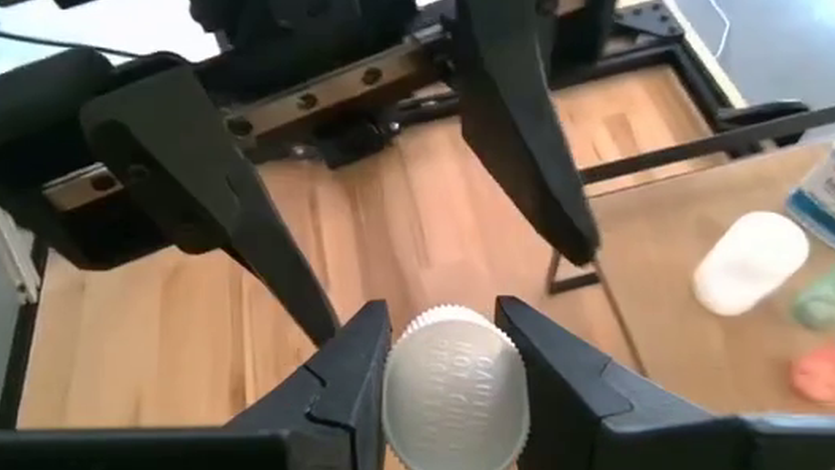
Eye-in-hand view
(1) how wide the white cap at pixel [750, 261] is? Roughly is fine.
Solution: About 4 centimetres, judging by the image.
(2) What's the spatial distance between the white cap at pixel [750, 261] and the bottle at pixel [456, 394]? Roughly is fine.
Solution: roughly 22 centimetres
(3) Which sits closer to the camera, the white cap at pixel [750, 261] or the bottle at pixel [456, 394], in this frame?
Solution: That would be the bottle.
